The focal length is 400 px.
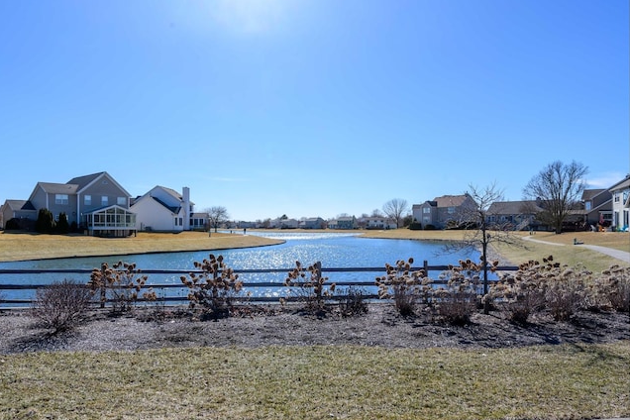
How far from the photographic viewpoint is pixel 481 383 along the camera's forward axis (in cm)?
493

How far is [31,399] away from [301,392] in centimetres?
293

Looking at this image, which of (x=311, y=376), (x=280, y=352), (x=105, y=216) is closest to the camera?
(x=311, y=376)

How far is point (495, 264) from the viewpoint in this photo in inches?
409

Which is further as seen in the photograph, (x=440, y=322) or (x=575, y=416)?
(x=440, y=322)

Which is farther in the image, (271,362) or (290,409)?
(271,362)

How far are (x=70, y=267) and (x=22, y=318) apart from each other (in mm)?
20313

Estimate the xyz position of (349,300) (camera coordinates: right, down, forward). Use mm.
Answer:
(803, 2132, 9507)

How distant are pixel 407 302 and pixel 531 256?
29047mm

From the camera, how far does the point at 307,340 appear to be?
23.5 feet

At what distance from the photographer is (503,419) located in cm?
402

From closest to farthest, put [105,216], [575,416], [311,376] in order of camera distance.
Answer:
1. [575,416]
2. [311,376]
3. [105,216]

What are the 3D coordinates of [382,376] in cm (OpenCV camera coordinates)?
(86, 213, 515)

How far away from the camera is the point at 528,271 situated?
9870mm

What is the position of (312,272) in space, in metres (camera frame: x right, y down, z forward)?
(-0.06, 1.56, 10.01)

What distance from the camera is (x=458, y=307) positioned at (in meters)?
8.22

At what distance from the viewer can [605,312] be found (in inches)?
374

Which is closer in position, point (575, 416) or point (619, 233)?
point (575, 416)

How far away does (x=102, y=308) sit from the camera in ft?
32.1

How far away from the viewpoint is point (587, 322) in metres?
8.54

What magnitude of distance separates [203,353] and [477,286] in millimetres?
6760

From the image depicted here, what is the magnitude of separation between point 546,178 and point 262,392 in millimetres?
64800

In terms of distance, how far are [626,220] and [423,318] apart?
4593 centimetres
